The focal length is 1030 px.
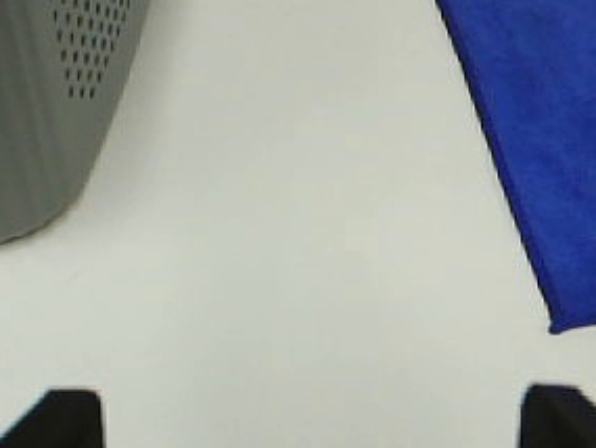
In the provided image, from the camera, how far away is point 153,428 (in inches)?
15.76

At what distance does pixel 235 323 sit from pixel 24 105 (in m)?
0.12

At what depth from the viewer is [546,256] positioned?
44.6 centimetres

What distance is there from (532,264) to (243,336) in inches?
5.04

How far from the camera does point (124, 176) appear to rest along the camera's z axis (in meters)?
0.48

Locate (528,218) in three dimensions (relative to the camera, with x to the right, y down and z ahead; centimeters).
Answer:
(10.2, -0.2, 45.9)

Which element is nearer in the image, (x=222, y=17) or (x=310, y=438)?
(x=310, y=438)

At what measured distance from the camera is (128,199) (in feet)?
1.54

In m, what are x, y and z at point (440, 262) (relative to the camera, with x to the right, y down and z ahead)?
(0.062, 0.017, 0.447)

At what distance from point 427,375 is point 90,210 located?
0.17 metres

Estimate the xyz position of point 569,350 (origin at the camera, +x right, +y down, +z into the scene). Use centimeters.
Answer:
(11.0, 5.1, 42.0)

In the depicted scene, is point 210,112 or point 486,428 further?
point 210,112

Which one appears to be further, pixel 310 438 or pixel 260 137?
pixel 260 137

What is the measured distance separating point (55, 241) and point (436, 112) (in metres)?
0.19

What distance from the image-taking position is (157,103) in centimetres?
50.8

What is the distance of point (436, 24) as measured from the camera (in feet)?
1.78

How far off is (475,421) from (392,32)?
0.23m

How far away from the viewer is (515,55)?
522mm

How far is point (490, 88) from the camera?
508 mm

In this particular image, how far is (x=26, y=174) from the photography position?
42.2cm

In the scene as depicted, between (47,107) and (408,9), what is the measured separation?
0.23m
